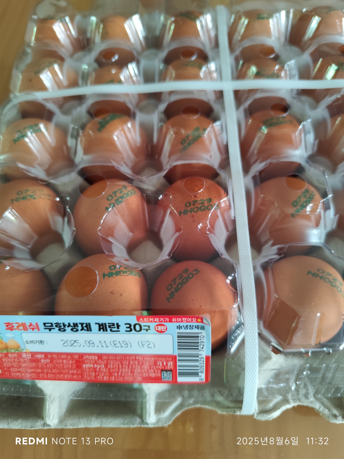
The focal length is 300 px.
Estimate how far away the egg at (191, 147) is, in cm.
20.1
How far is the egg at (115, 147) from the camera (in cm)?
20.1
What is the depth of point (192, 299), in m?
0.139
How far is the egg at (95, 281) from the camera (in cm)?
16.2
